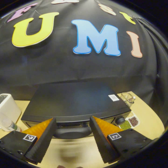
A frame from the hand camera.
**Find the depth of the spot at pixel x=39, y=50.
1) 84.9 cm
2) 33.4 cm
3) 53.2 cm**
2

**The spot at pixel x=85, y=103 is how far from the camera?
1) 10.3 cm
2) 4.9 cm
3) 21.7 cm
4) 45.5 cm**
3

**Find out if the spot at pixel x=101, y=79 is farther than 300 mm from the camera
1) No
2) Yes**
2

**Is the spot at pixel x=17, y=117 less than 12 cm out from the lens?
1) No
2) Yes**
1

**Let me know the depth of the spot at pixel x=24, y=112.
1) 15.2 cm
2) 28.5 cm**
1

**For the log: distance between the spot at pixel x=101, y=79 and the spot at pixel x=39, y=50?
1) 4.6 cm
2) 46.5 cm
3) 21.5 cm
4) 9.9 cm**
2

